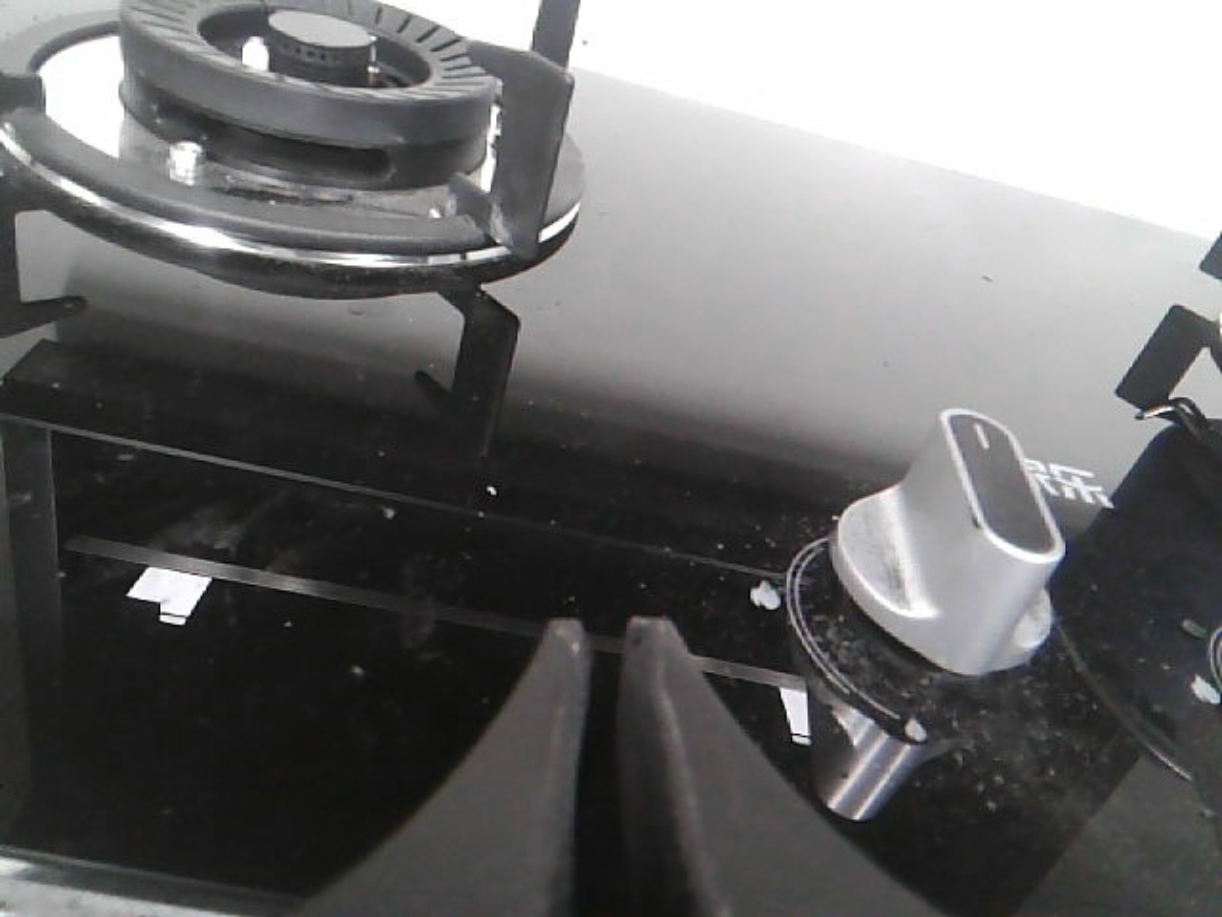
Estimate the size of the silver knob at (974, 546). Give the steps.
Physical size ≈ 3.7 cm
Opposite edges: (889, 633), (1034, 485)
Size in the image = √((1034 − 889)² + (633 − 485)²) = 207 px
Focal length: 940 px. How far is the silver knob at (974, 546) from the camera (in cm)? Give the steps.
Distance = focal length × physical size / size in the image = 940 × 3.7 / 207 = 16.8 cm
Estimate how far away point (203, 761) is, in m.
0.132
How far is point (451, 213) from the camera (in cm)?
27.3
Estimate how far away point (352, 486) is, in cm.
18.5
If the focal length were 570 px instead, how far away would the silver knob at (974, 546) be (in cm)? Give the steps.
Distance = focal length × physical size / size in the image = 570 × 3.7 / 207 = 10.2 cm
